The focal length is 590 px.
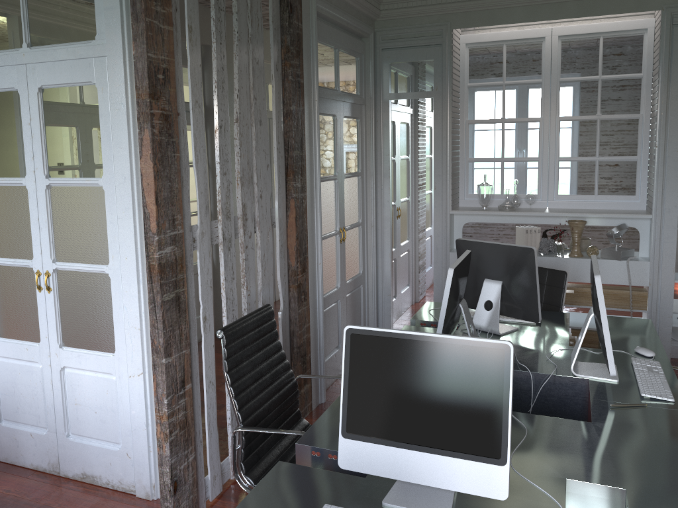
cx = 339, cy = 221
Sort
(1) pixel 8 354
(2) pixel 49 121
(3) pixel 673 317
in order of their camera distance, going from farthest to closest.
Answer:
(3) pixel 673 317 > (1) pixel 8 354 > (2) pixel 49 121

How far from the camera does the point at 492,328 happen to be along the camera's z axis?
123 inches

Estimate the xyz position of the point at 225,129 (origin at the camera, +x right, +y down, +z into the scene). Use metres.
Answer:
(-0.57, -0.45, 2.92)

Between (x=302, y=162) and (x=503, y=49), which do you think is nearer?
(x=302, y=162)

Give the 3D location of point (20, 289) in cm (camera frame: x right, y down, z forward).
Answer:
(-170, 36, 313)

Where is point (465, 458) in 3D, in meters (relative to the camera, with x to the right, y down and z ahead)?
(0.34, 0.64, 1.59)

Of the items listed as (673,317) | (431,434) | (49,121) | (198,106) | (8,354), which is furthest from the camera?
(673,317)

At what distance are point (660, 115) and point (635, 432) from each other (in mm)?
2913

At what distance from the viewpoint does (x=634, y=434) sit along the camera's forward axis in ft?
6.65

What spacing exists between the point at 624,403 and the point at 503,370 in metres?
1.02

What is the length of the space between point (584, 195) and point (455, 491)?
12.2 ft

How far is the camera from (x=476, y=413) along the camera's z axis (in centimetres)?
158

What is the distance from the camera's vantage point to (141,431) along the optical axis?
2.90 meters

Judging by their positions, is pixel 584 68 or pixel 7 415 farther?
pixel 584 68

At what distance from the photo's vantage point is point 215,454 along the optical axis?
292cm

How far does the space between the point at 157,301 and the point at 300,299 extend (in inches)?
53.5

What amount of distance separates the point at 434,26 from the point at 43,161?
3122mm

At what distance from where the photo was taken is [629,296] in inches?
174

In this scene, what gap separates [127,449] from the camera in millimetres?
2967

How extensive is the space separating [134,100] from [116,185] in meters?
0.41

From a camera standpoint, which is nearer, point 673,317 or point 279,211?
point 279,211

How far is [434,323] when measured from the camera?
3.39 m

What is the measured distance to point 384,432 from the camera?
167 centimetres
